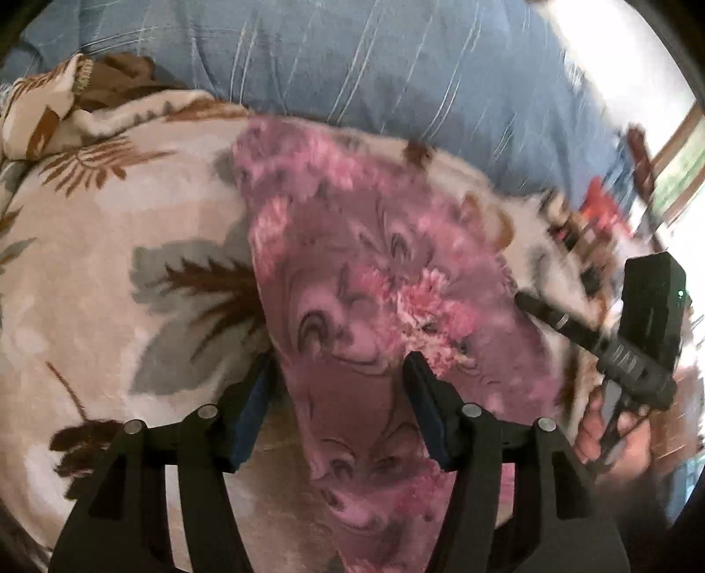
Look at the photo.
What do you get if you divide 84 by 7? 84 divided by 7 is 12.
What's the distance to point (236,406) from the camera position, in mm? Return JSON. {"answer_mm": 77}
I'm wondering how far point (528,132) is from point (424,161). Answer in mm. Return JSON. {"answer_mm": 273}
How far does the camera sit from the pink-purple patterned small garment seen at (379,287), in mm? Return JSON. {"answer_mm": 121}
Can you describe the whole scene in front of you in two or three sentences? A pink and purple floral cloth item lies on a beige fabric printed with brown and grey leaves, with blue denim along the top. My two black gripper fingers reach in from the bottom. On the right, a hand holds another black device, and the background behind it is blurry and bright.
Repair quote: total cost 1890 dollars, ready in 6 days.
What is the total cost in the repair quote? The total cost is 1890 dollars.
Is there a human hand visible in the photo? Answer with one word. Yes
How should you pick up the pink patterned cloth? Pinch a fold of it gently and lift slowly so the fabric underneath isn't pulled along.
